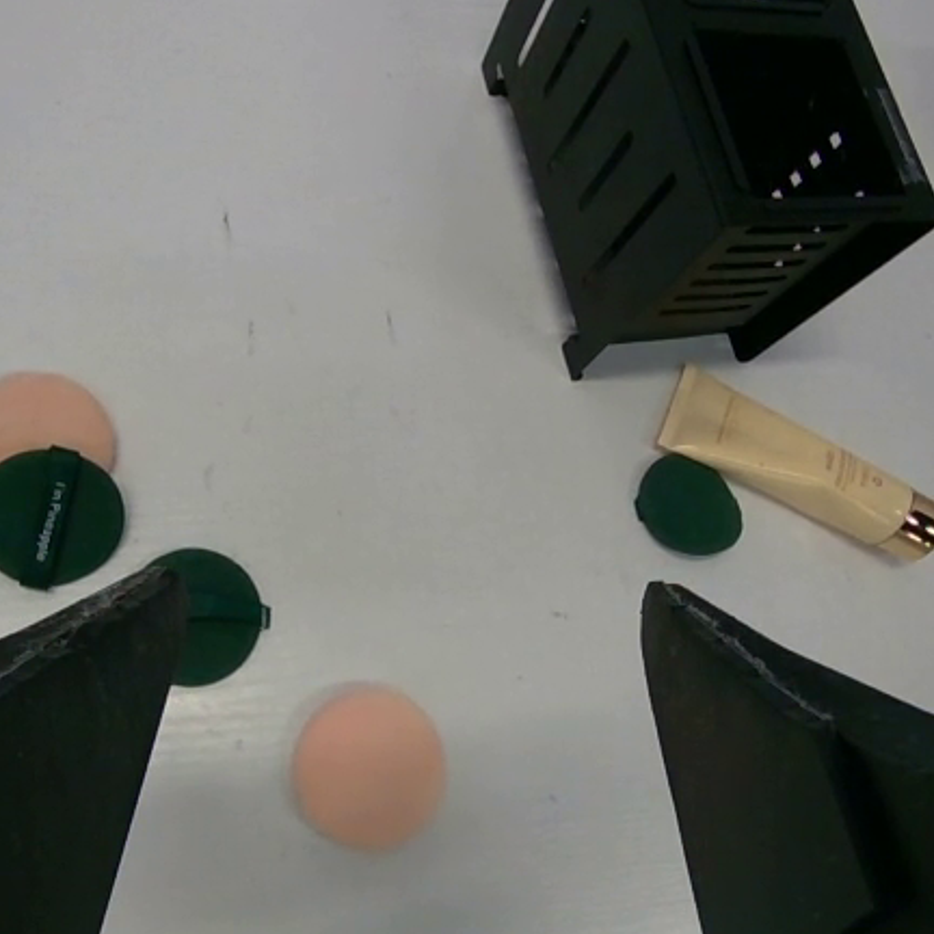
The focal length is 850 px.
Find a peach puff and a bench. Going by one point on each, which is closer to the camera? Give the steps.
Peach puff: at (368, 766), depth ≈ 33.1 cm
Bench: at (182, 193), depth ≈ 38.6 cm
Depths: 33.1 < 38.6
Closer to the camera: peach puff
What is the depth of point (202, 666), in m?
0.325
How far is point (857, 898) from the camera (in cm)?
7.2
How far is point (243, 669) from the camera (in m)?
0.332
